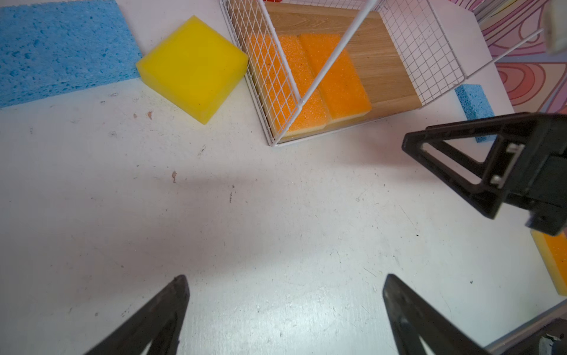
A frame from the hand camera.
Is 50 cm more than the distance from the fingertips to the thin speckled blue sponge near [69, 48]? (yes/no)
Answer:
Yes
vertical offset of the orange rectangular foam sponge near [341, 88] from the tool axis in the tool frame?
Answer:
Up: 6.6 cm
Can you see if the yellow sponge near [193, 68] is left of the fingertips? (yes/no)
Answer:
Yes
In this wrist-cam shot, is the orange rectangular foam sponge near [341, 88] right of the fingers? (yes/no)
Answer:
Yes
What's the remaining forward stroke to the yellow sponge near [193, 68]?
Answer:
16.4 cm
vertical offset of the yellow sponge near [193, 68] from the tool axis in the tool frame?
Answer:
Up: 8.7 cm
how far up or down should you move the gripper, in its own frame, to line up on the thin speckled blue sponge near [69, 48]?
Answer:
Up: 10.2 cm
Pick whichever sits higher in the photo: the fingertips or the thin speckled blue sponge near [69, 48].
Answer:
The thin speckled blue sponge near [69, 48]
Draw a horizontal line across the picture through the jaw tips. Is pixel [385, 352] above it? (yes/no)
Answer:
No
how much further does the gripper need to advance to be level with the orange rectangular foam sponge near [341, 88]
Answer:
21.5 cm
